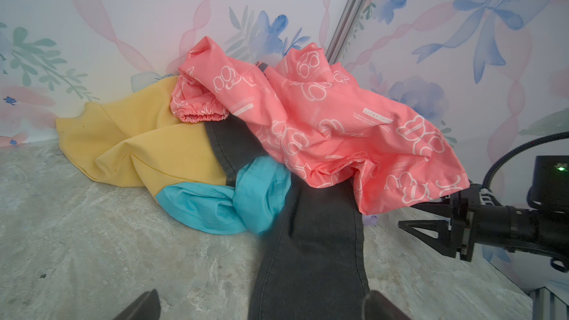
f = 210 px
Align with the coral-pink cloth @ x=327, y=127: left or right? right
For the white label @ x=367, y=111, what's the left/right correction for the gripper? 13.7 cm right
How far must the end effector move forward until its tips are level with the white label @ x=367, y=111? approximately 21.5 cm
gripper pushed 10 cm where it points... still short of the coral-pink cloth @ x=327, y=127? yes
